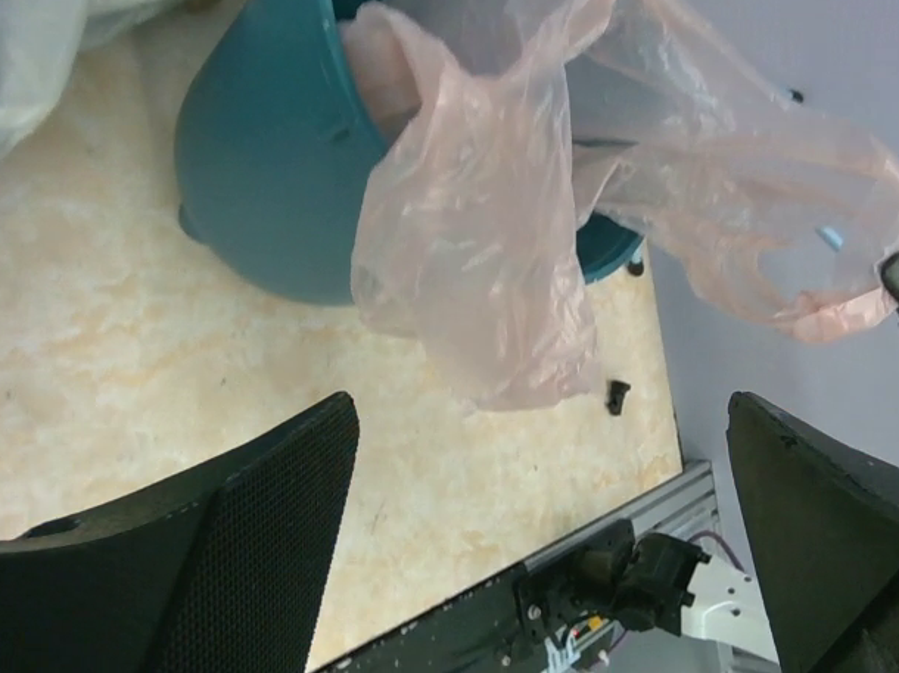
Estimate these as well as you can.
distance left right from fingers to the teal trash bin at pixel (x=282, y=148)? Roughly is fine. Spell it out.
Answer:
left by thirteen centimetres
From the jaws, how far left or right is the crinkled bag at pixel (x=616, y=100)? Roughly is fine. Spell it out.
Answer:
right by three centimetres
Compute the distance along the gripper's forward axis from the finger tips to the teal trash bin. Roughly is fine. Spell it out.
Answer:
eighteen centimetres
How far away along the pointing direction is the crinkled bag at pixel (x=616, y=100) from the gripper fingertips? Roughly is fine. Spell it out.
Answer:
nineteen centimetres
